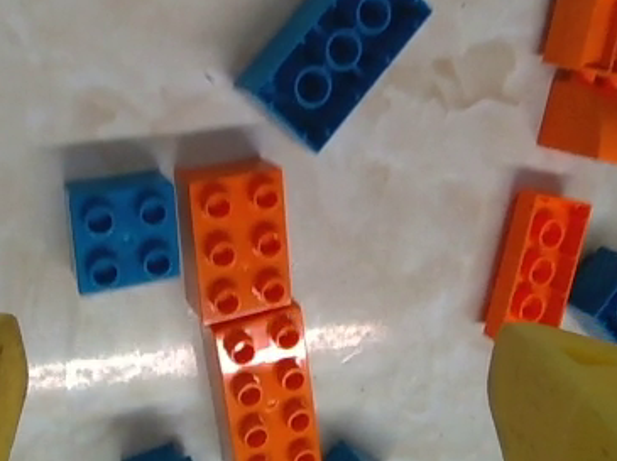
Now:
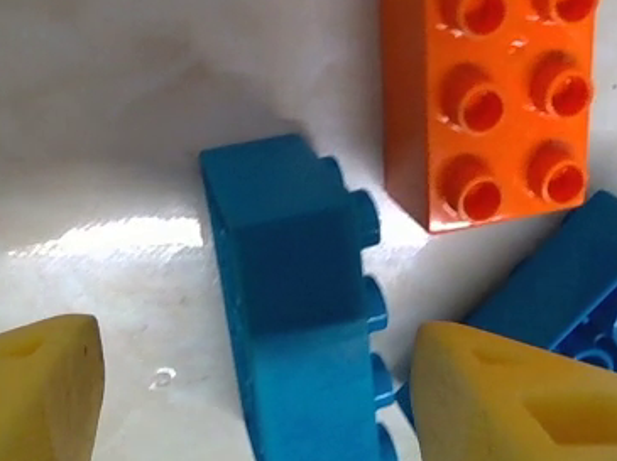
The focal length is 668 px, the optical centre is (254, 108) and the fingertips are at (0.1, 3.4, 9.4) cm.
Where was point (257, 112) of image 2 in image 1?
[150, 435]
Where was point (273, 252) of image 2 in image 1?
out of view
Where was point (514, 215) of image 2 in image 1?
out of view
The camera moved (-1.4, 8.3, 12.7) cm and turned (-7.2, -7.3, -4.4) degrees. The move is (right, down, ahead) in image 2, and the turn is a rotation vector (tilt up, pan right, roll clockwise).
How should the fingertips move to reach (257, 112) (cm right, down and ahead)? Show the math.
In image 1: (150, 435)
Lens distortion: small
Corrected for the turn = (150, 435) rotated by (7.2, 7.3, 4.4) degrees = (219, 328)
Parallax in y = 328 - 112 = 216 px
Pixels from centre = 328 - 108 = 220 px
Depth = (focal length * move down - pixels from centre * move ahead) / parallax = (668 * 8.3 - 220 * 12.7) / 216 = (5544.4 - 2794) / 216 = 2750.4 / 216 = 12.7 cm
Right of the camera = (x - centre x) * depth / focal length = (257 - 254) * 12.7 / 668 = 0.1 cm
Down from the camera = (y - centre y) * depth / focal length = (112 - 108) * 12.7 / 668 = 0.1 cm
From the fingertips = (right, down, depth) - fingertips = (0.1, 0.1, 12.7) - (0.1, 3.4, 9.4) = (0.0, -3.3, 3.3) cm
Between the fingers? no
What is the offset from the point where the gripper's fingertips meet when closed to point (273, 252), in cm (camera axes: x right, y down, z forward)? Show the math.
In image 1: out of view, so can't triangulate
Depth ~ 9.5 cm
Right of the camera = (x - centre x) * depth / focal length = (273 - 254) * 9.5 / 668 = 0.3 cm
Down from the camera = (y - centre y) * depth / focal length = (252 - 108) * 9.5 / 668 = 2.0 cm
From the fingertips = (right, down, depth) - fingertips = (0.3, 2.0, 9.5) - (0.1, 3.4, 9.4) = (0.2, -1.4, 0.1) cm
Between the fingers? maybe
